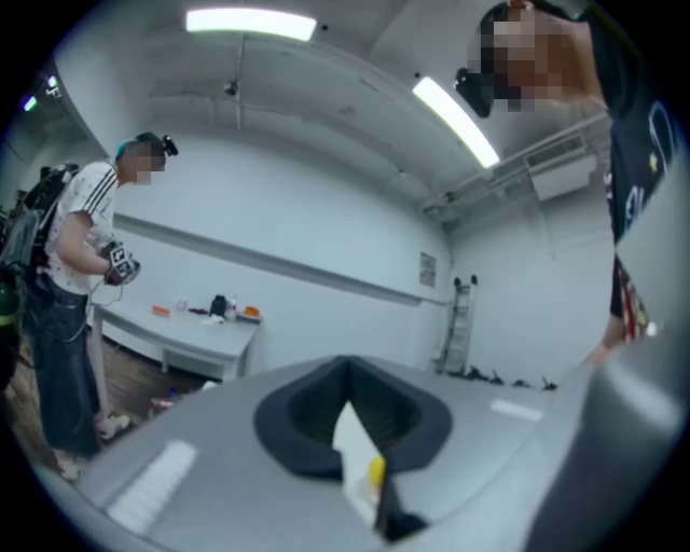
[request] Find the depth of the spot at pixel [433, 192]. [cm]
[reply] 226.5 cm
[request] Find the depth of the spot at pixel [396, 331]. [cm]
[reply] 227.4 cm
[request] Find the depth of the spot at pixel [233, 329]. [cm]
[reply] 104.5 cm
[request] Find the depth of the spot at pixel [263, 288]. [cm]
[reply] 161.9 cm
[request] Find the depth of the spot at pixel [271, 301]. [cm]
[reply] 163.7 cm
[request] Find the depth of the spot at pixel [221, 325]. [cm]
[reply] 105.6 cm
